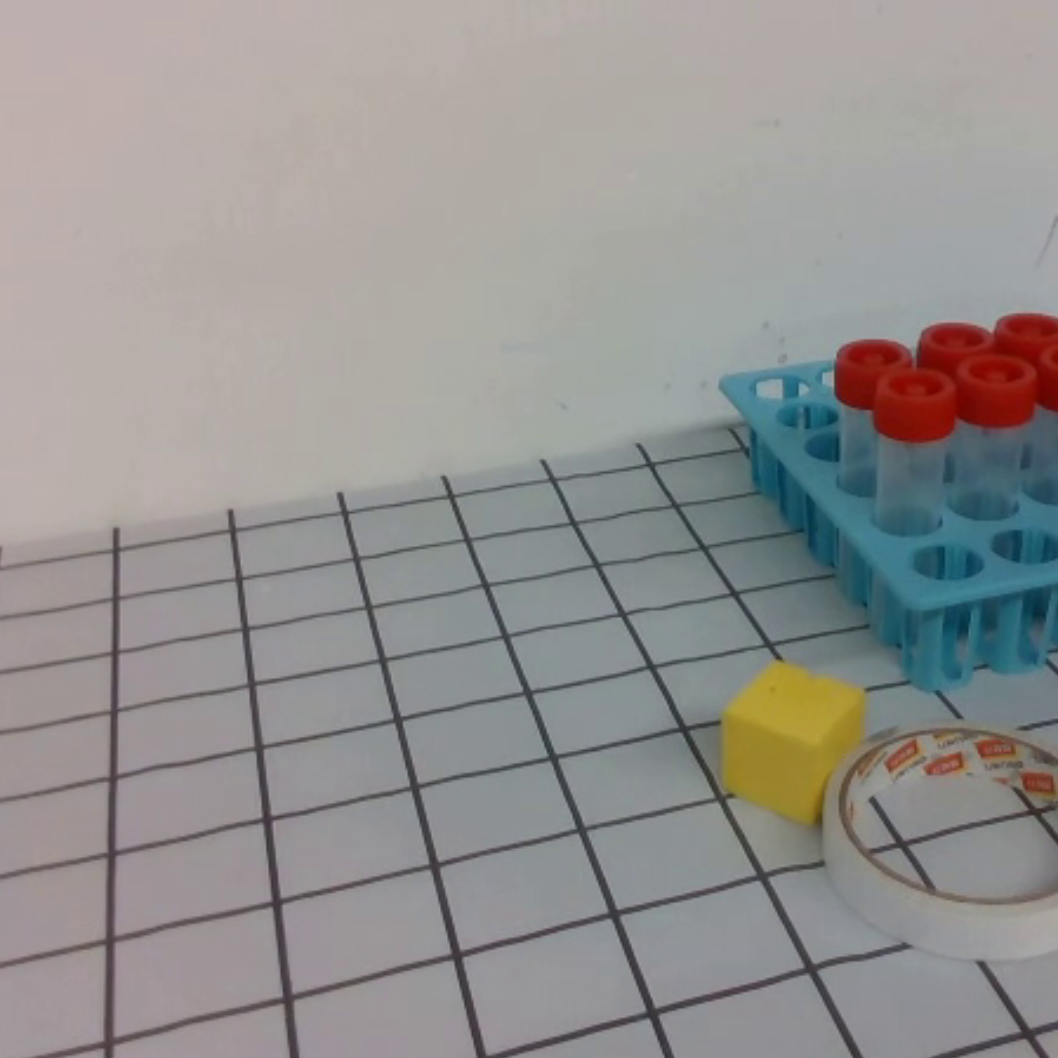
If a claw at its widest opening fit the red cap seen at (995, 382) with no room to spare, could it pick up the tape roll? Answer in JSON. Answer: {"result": "no"}
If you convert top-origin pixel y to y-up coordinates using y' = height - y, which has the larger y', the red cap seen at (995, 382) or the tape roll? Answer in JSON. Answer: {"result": "the red cap"}
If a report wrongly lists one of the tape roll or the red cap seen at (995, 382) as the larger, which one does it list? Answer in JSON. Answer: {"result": "the red cap"}
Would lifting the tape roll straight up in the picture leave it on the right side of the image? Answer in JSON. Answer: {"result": "yes"}
